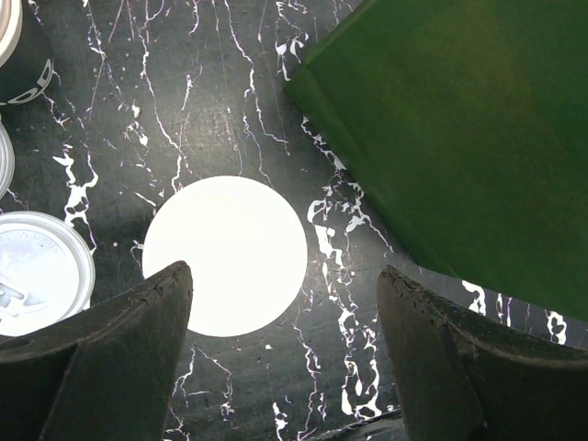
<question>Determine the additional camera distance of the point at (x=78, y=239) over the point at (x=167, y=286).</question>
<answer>168mm</answer>
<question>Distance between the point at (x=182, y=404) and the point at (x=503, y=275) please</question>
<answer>265mm</answer>
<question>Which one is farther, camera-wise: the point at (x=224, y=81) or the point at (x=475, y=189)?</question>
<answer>the point at (x=224, y=81)</answer>
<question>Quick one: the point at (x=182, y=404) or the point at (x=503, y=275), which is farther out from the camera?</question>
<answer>the point at (x=182, y=404)</answer>
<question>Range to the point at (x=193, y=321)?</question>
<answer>214mm</answer>
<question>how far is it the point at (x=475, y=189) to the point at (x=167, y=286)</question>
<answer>161mm</answer>
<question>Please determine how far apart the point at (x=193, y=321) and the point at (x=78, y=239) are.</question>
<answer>133mm</answer>
